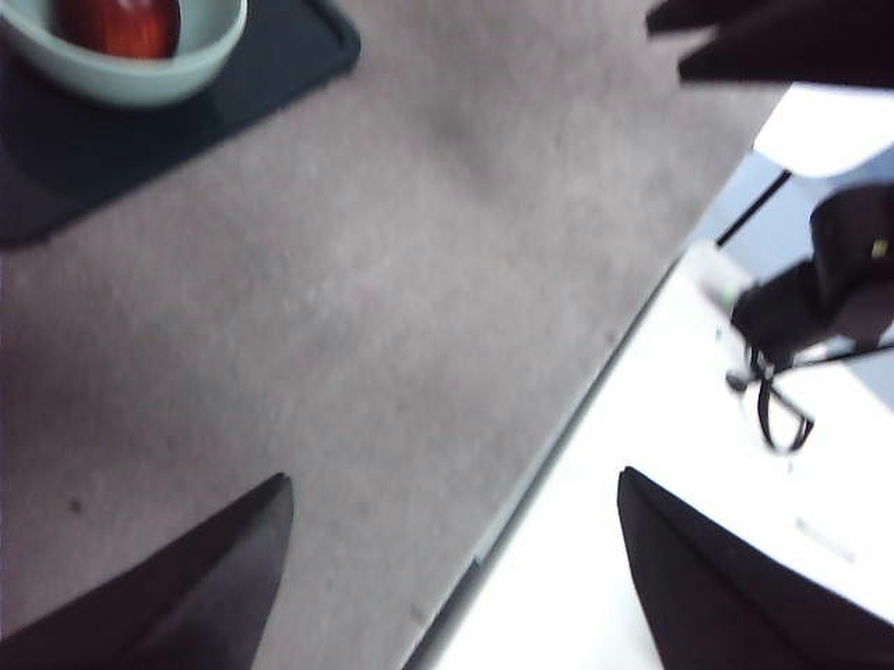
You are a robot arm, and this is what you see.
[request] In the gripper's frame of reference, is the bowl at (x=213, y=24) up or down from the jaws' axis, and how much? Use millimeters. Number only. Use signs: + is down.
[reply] -109
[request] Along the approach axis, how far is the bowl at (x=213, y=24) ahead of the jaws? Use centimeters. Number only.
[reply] 28.3
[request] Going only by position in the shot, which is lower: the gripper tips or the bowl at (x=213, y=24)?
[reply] the gripper tips
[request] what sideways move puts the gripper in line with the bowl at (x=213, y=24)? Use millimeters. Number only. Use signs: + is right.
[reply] -135
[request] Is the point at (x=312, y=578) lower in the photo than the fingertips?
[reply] yes
